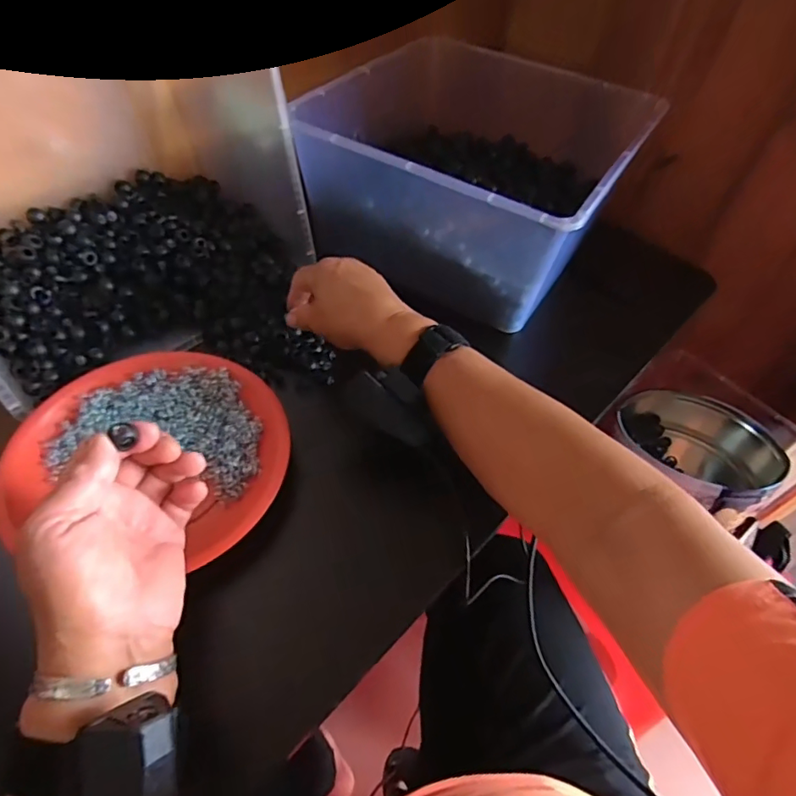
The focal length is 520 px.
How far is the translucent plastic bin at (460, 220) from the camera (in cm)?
56.3
